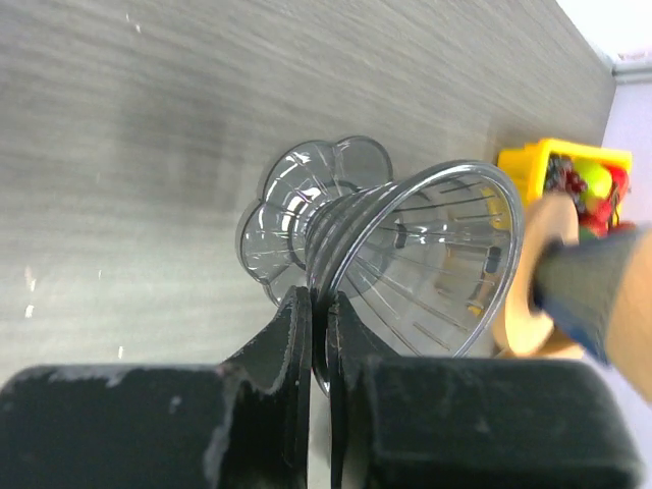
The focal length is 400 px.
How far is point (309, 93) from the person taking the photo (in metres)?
0.29

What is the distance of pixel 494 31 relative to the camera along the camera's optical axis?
433mm

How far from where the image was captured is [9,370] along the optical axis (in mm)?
206

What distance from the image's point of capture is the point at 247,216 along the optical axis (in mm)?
280

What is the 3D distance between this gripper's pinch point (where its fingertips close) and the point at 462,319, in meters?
0.08

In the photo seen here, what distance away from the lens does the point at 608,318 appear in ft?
0.72

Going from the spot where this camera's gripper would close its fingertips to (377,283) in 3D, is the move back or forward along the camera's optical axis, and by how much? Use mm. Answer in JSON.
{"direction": "forward", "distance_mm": 52}

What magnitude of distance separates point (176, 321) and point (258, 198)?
0.326 ft

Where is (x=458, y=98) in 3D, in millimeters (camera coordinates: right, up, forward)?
(138, 155, 416)

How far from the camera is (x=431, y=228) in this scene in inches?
7.45

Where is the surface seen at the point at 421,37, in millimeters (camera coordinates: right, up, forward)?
(85, 189, 358)

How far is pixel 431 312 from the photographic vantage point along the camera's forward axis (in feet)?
0.64

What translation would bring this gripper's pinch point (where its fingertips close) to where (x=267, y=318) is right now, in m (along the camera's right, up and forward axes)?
(-0.043, -0.037, 0.161)

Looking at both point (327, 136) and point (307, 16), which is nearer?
point (307, 16)

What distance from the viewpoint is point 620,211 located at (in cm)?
75.3

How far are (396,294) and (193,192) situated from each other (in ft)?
0.47

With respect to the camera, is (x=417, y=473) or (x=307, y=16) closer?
(x=417, y=473)

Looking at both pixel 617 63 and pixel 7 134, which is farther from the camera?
pixel 617 63

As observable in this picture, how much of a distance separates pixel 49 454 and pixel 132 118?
22.5 cm

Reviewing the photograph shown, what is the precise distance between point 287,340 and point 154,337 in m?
0.19

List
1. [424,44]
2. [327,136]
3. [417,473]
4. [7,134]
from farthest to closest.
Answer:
[424,44]
[327,136]
[7,134]
[417,473]

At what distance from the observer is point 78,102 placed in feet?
0.66

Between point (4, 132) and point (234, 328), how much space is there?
0.18m

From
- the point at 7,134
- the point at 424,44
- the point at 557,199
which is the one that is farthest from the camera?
the point at 424,44

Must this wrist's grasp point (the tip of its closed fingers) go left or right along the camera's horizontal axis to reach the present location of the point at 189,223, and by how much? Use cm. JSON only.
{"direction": "left", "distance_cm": 8.3}

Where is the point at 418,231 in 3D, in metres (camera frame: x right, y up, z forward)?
(0.044, 0.007, 0.193)

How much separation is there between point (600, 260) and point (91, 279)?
0.968 ft
